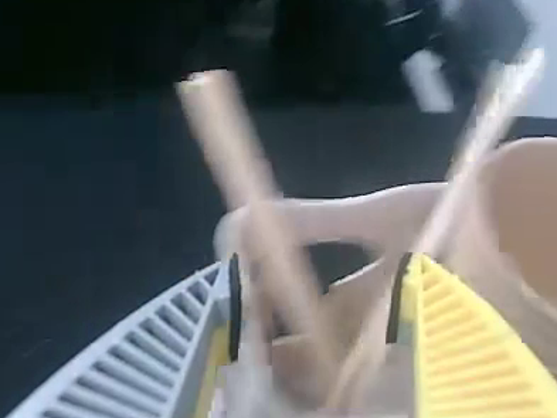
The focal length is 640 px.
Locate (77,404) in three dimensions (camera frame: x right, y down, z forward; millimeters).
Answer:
(-26, 25, 88)

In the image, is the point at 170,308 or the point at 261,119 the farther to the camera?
the point at 261,119

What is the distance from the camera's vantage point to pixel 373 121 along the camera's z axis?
45.3cm

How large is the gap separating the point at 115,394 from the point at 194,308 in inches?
1.01

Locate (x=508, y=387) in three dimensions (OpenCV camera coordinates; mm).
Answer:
(32, 25, 91)

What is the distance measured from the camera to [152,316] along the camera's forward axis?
0.105 metres

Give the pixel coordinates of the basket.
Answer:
[332, 224]

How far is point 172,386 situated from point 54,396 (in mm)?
16

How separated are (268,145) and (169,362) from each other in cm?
33.6

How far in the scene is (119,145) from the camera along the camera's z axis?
1.353 ft

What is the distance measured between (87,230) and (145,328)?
284 millimetres

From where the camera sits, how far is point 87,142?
41.0 cm

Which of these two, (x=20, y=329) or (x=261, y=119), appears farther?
(x=261, y=119)

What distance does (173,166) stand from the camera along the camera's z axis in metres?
0.410

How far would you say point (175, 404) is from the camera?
9.1cm

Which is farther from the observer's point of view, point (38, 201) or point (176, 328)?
point (38, 201)

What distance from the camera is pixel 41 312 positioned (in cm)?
34.5

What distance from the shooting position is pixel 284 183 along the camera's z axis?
1.346ft
